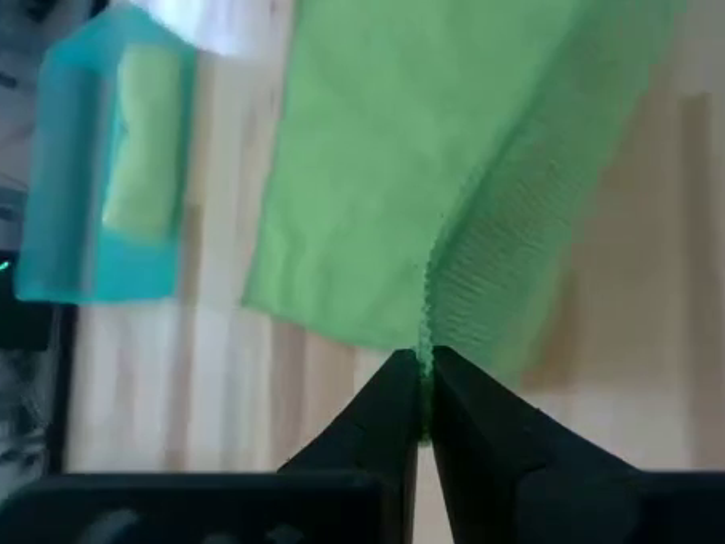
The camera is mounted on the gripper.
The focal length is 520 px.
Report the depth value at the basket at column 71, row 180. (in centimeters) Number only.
55.5
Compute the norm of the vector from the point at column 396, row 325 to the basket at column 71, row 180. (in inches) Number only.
17.3
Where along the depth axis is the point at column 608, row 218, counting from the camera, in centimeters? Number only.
23.2
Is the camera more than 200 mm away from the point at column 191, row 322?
Yes
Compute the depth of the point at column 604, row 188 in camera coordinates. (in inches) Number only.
9.2
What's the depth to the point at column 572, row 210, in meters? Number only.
0.242
